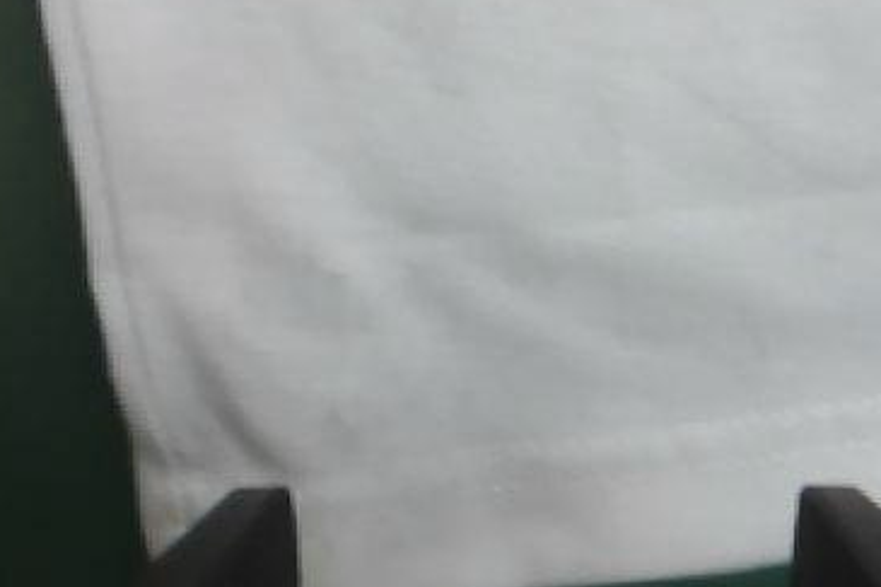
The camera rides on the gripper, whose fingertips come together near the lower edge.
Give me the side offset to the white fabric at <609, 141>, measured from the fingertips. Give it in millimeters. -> Right by 7 mm.
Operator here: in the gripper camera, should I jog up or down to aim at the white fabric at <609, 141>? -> Up.
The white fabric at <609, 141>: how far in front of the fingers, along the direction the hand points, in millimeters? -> Approximately 48 mm.
